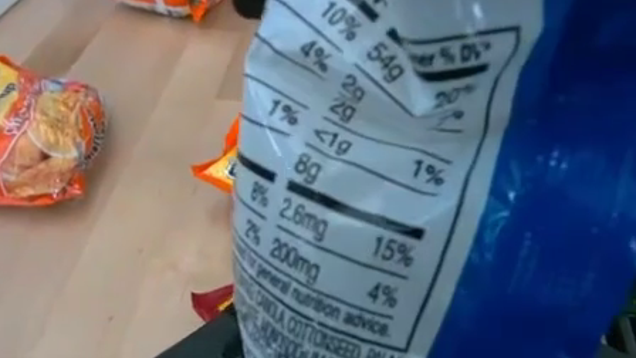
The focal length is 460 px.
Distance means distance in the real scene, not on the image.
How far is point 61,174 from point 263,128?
0.300 metres

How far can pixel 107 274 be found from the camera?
28.8cm

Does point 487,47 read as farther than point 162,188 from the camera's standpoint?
No

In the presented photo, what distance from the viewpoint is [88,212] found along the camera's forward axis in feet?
1.044

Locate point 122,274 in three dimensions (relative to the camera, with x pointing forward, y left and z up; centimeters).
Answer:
(28.8, 12.3, -6.1)

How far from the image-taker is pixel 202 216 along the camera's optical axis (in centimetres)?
31.8

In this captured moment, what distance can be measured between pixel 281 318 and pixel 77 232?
0.297 meters

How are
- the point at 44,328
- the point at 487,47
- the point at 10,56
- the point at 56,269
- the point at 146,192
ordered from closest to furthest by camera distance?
1. the point at 487,47
2. the point at 44,328
3. the point at 56,269
4. the point at 146,192
5. the point at 10,56

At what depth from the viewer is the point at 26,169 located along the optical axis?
304 mm

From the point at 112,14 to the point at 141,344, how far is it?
14.02 inches

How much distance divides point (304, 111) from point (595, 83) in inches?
1.27

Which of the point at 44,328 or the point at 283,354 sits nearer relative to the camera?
the point at 283,354

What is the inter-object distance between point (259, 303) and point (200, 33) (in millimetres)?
440

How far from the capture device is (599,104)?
49 millimetres

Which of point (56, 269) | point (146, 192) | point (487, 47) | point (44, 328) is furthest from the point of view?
point (146, 192)

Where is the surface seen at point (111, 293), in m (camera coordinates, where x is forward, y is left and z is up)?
(0.280, 0.127, -0.070)

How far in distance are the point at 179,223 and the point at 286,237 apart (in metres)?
0.275

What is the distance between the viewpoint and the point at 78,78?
410 mm

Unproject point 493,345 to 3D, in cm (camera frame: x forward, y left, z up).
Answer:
(5.1, -2.0, -1.9)

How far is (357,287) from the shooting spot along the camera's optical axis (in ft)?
0.171

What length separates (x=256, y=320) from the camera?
6.0cm

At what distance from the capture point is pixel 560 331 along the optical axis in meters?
0.051
